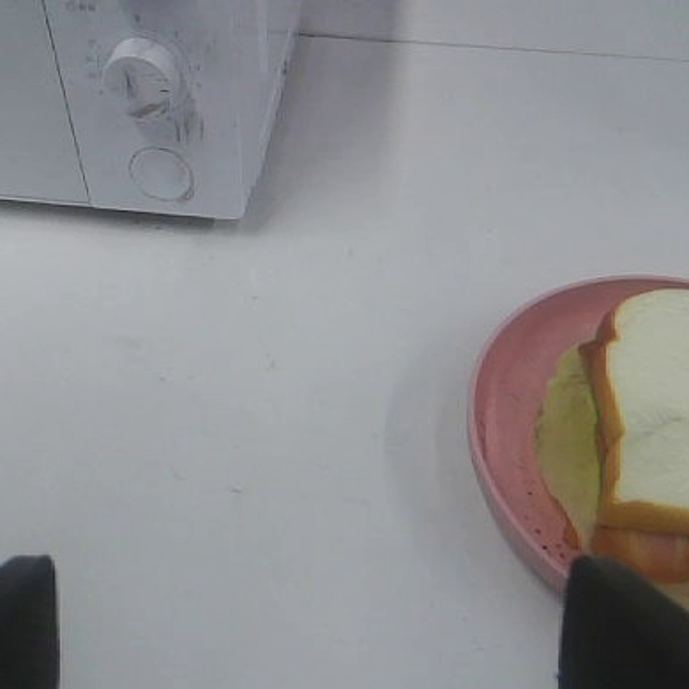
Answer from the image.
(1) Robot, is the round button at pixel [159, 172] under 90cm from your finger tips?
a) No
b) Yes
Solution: b)
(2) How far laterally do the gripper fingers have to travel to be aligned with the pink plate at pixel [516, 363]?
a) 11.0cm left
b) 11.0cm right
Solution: b)
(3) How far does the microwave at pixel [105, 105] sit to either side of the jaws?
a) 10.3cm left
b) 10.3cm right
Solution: a)
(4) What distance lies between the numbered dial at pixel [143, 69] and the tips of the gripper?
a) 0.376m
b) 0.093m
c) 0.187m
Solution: a)
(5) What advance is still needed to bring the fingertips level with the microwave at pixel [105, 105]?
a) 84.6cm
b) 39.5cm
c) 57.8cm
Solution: b)
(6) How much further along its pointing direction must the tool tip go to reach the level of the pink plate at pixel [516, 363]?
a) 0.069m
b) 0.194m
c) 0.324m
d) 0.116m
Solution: c)
